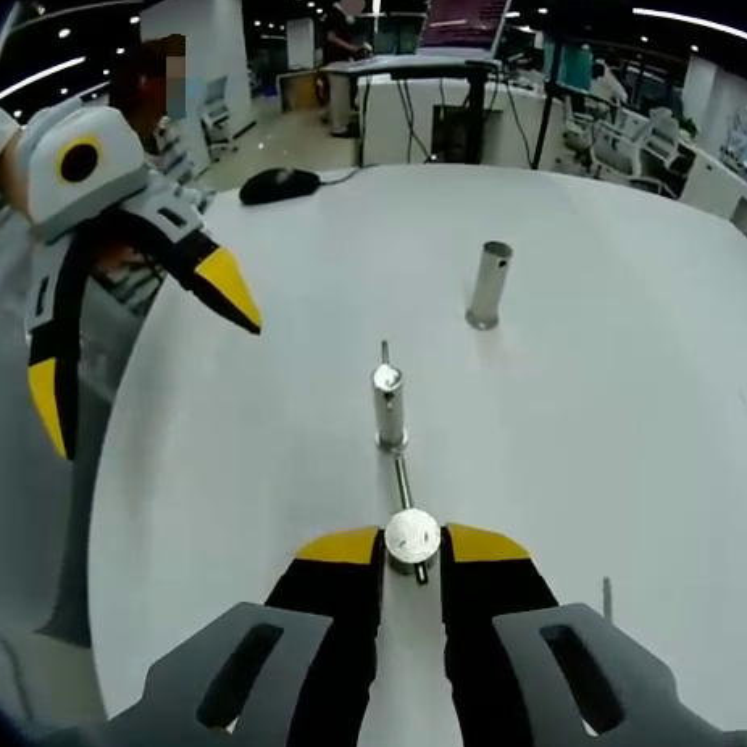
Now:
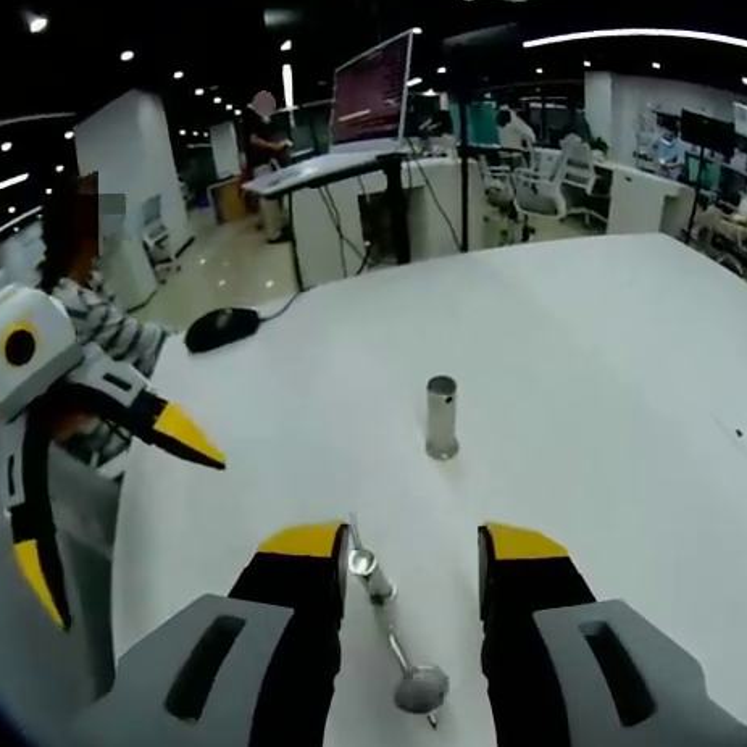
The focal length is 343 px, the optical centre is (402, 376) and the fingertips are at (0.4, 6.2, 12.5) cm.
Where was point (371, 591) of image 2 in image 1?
[384, 434]
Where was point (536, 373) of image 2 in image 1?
[585, 285]
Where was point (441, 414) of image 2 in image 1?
[489, 282]
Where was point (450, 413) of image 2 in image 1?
[499, 284]
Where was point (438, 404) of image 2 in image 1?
[490, 268]
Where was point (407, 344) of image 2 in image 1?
[464, 228]
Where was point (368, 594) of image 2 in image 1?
[380, 439]
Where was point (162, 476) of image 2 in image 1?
[189, 331]
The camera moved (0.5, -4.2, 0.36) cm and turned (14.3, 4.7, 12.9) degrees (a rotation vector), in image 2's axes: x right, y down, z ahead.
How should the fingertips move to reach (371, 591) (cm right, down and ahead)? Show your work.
In image 1: (384, 434)
Lens distortion: too large to triangulate
Depth by eye: about 15.5 cm
Right of the camera: about -1.6 cm
Down from the camera: about 11.3 cm
From the fingertips = (right, down, depth) - fingertips = (-1.6, 11.3, 15.5) - (0.4, 6.2, 12.5) = (-2.0, 5.1, 3.0) cm
Would closing now pinch that exact spot? no
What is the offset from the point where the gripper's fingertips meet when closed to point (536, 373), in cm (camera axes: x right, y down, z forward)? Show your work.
In image 1: (585, 285)
Lens distortion: too large to triangulate
Depth by eye: about 31.1 cm
Right of the camera: about 12.8 cm
Down from the camera: about -0.3 cm
From the fingertips = (right, down, depth) - fingertips = (12.8, -0.3, 31.1) - (0.4, 6.2, 12.5) = (12.4, -6.5, 18.6) cm
Would closing now pinch that exact spot? no
